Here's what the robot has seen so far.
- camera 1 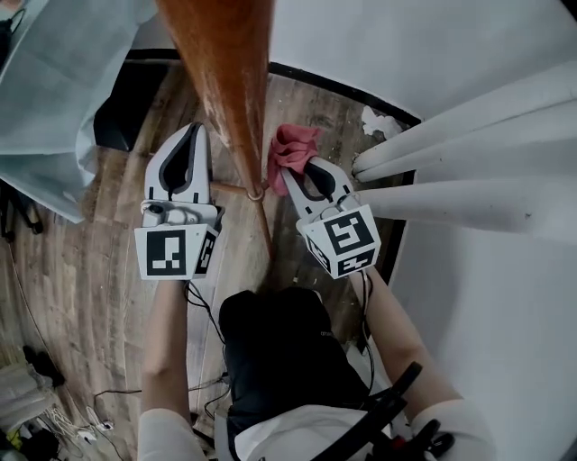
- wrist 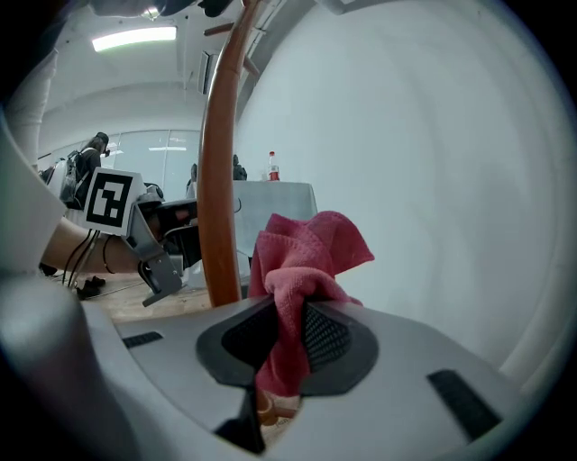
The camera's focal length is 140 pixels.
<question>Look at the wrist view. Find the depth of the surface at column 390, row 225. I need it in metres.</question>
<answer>about 0.386 m</answer>
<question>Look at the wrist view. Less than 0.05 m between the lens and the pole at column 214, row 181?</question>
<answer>no</answer>
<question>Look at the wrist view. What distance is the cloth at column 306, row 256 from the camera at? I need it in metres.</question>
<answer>about 0.100 m</answer>
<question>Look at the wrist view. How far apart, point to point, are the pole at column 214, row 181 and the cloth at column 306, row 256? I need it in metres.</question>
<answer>about 0.107 m</answer>
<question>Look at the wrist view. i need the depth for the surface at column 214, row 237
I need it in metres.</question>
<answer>about 0.116 m</answer>
